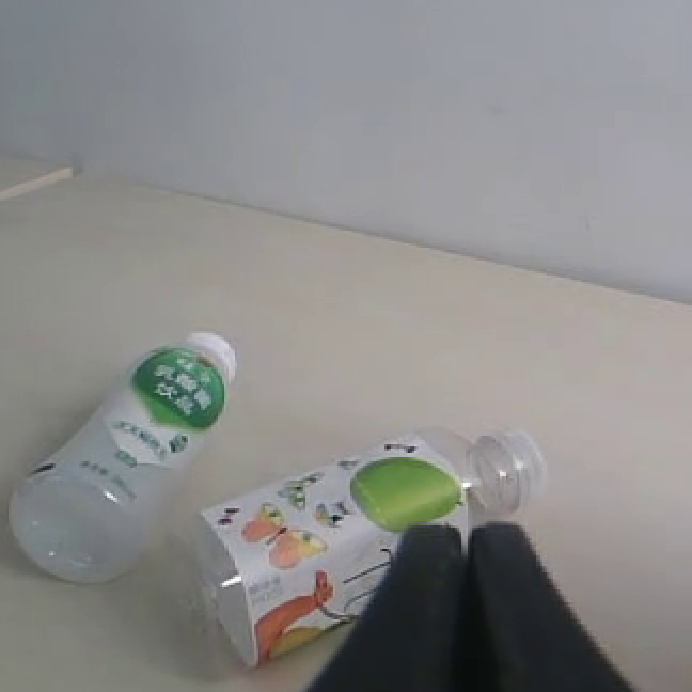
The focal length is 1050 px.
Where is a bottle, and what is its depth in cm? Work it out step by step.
Location: (88, 509)
Edges: (93, 415), (172, 493)
Size in pixels = √((172 - 93)² + (493 - 415)²) = 111 px
True size ≈ 5.7 cm
Depth = focal length · true size / size in pixels = 1050 · 5.7 / 111 = 53.9 cm
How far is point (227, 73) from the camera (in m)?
0.938
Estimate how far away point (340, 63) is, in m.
0.869
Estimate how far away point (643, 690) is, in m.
0.450
